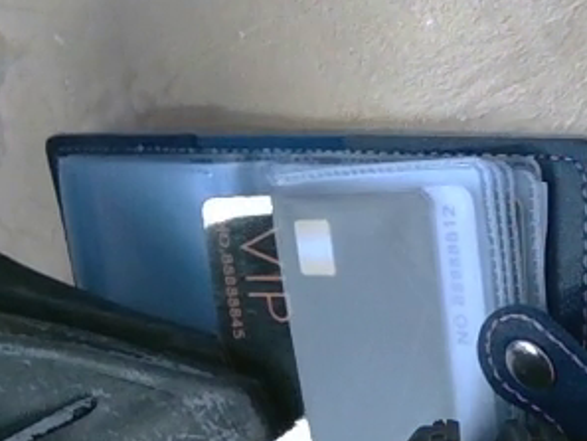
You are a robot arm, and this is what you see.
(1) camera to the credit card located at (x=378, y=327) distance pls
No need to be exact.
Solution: 16 centimeters, roughly.
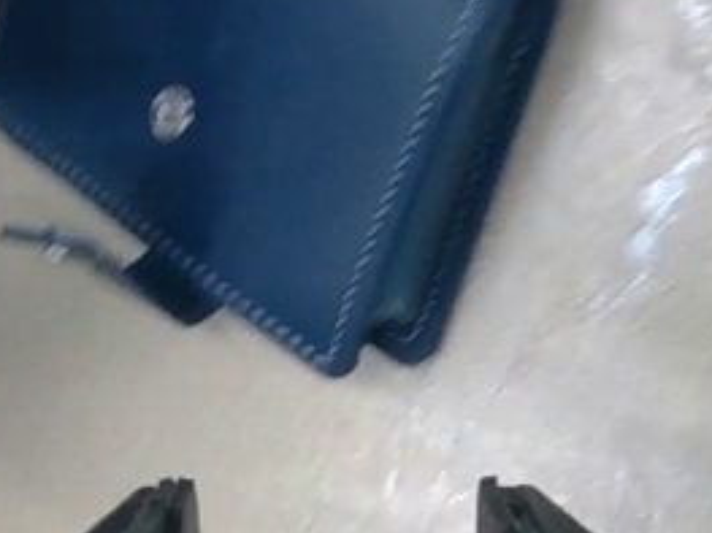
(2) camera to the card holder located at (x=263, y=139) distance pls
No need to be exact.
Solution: 20 centimeters, roughly.
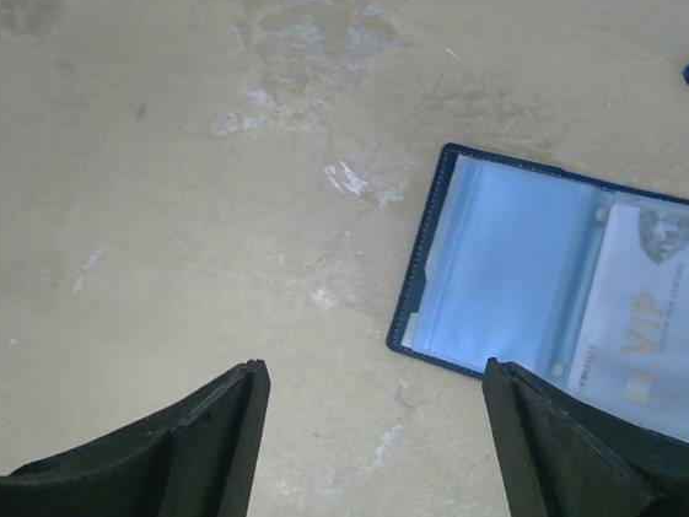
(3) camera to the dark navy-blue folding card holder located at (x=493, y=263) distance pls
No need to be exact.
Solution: 24 centimeters, roughly.
